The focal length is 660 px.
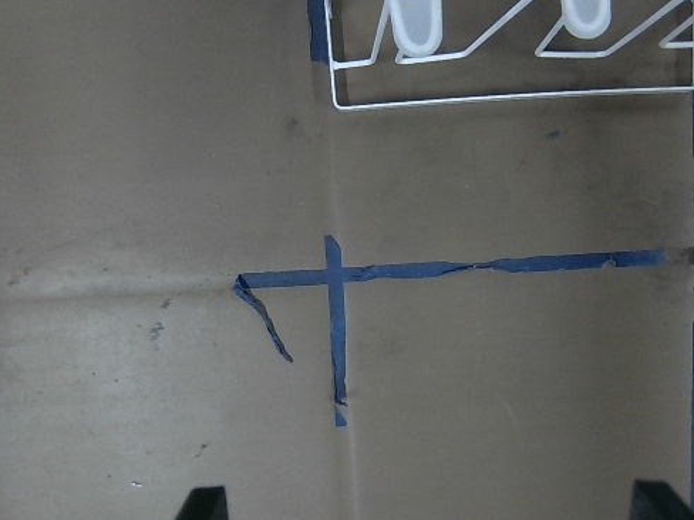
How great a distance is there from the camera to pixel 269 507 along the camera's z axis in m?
0.45

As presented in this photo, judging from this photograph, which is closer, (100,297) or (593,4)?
(593,4)

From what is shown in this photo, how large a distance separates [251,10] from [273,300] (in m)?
0.18

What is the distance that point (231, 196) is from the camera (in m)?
0.43

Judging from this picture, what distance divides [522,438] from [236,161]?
263 millimetres

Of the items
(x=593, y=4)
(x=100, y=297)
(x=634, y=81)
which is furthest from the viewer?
(x=100, y=297)

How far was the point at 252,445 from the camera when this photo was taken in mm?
447

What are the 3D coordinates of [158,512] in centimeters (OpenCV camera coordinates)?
(-12.8, 17.2, 45.5)

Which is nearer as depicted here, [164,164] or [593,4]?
[593,4]

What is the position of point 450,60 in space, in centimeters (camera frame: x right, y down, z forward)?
(6.5, -12.5, 41.2)

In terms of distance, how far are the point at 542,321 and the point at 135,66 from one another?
0.31 meters

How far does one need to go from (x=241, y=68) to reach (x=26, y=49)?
0.13 meters

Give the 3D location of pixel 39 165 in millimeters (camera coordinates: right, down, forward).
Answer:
(-195, -60, 428)

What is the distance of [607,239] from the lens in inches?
16.66

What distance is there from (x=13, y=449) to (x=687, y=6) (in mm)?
523

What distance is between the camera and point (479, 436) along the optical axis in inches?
17.40

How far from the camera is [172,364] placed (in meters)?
0.44

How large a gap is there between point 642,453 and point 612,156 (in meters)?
0.20

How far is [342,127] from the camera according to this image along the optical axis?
16.52 inches

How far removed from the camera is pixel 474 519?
0.45 meters

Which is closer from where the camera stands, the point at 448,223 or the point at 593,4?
the point at 593,4

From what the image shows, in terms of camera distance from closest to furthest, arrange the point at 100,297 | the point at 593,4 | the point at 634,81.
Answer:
the point at 593,4 < the point at 634,81 < the point at 100,297

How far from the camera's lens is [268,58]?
0.42 m
